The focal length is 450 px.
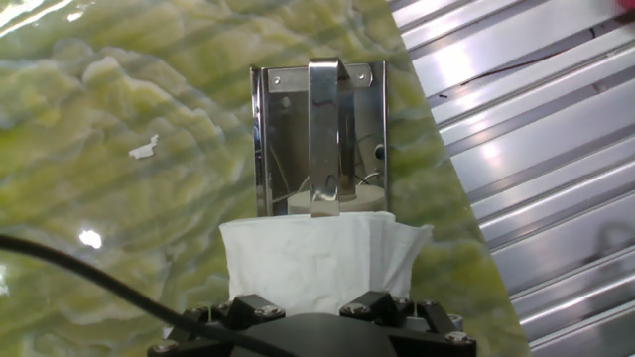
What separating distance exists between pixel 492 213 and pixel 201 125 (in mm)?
236

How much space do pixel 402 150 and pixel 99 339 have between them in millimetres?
284

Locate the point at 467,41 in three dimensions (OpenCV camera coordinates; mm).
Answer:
(112, -102, 344)

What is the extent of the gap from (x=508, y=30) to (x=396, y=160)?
0.425ft

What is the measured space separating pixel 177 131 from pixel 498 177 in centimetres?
25.2

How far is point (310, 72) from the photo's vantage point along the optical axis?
0.879ft

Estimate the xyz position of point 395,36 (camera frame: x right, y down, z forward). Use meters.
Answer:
(0.057, -0.106, 0.344)

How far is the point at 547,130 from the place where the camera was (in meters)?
0.343

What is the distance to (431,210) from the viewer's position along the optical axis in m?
0.346

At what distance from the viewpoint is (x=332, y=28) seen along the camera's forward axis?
347 mm

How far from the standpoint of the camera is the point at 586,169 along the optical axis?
0.342 metres

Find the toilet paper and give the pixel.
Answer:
(313, 259)

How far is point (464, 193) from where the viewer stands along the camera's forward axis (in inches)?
13.56

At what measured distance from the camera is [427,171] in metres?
0.345

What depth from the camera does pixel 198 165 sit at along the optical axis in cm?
35.4

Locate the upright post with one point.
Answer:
(325, 134)
